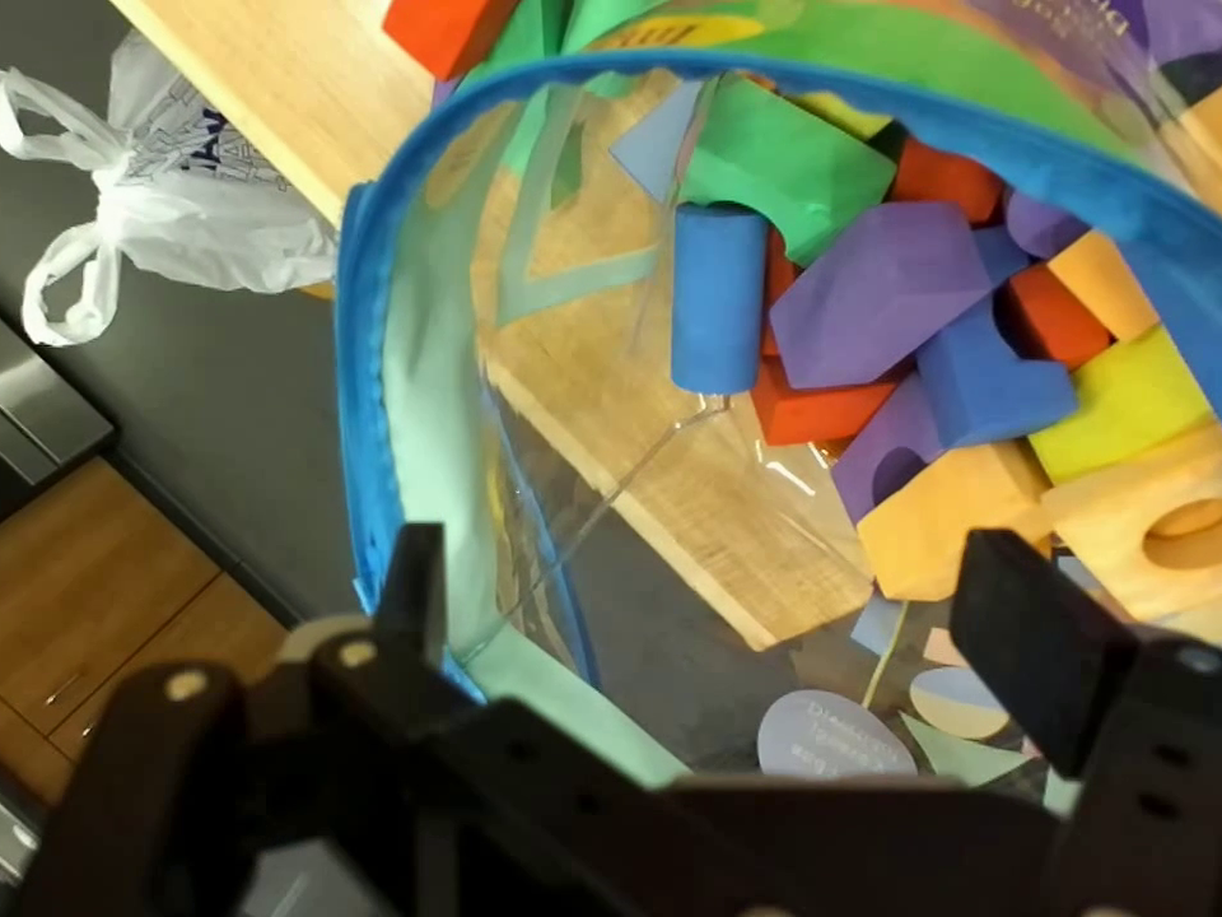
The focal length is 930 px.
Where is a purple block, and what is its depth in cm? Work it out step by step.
Pixel: (882, 293)
Edge pixels: (784, 364), (967, 221)
Size in pixels = sqrt((967 - 784)**2 + (364 - 221)**2) = 232 px
Real size ~ 8.4 cm
Depth = focal length * real size / size in pixels = 930 * 8.4 / 232 = 33.7 cm
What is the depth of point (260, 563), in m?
2.717
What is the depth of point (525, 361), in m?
0.559
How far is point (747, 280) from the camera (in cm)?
38.2
